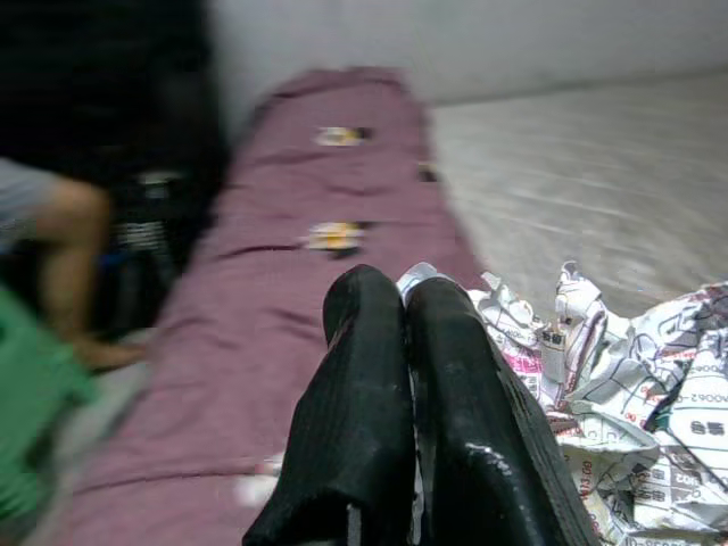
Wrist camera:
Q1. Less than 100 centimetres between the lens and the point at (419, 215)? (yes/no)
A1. yes

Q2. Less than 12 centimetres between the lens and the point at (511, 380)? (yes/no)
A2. yes

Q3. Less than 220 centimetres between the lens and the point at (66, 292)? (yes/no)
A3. yes

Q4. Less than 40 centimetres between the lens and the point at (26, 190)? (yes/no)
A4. no

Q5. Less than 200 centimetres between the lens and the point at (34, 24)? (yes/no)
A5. yes

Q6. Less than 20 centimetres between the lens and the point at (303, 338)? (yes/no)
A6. no

